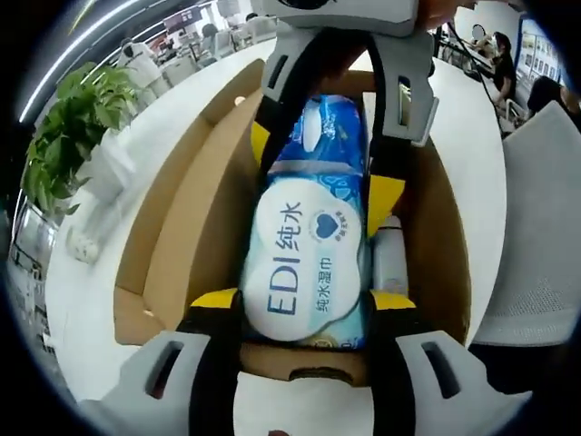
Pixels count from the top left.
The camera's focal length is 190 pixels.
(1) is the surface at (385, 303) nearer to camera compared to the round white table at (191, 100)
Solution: Yes
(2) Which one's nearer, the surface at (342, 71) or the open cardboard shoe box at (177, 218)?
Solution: The surface at (342, 71)
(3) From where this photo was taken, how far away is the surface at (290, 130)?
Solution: 141 mm
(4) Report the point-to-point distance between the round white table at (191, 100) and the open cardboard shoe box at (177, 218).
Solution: 492 mm
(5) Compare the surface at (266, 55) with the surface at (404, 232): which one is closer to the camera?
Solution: The surface at (404, 232)
